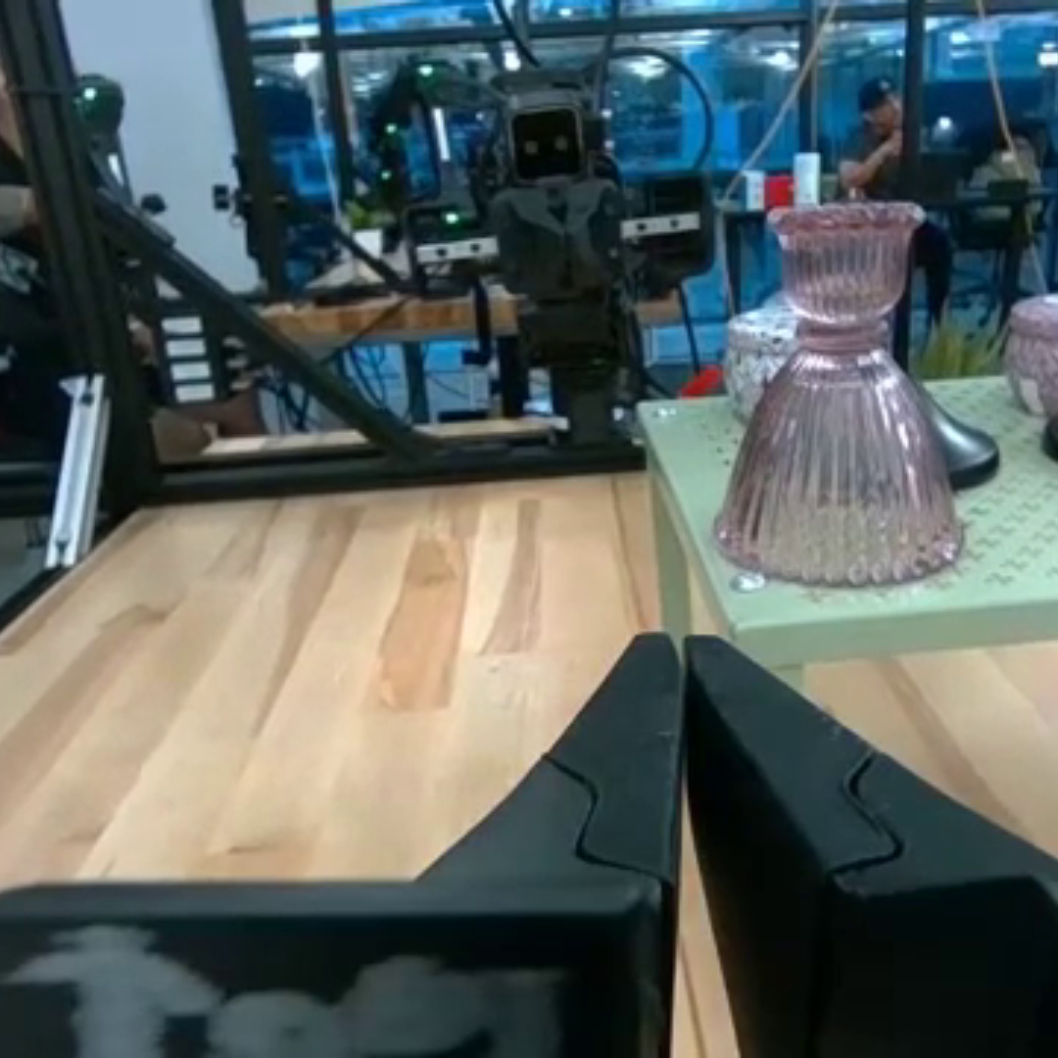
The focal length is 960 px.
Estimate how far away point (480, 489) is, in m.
0.751
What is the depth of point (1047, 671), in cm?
45.4
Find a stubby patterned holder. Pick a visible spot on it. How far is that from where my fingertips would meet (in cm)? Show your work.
Where the fingertips would meet: pixel (701, 688), depth ≈ 10.9 cm
Stubby patterned holder: pixel (836, 515), depth ≈ 24.1 cm
Ahead = object depth - fingertip depth = 24.1 - 10.9 = 13.2 cm
Right of the fingertips ≈ 4.7 cm
Down from the fingertips ≈ -2.1 cm
Distance = √(ahead² + right² + down²) = √(13.2² + 4.7² + (-2.1)²) = 14.2 cm
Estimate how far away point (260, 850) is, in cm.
36.5
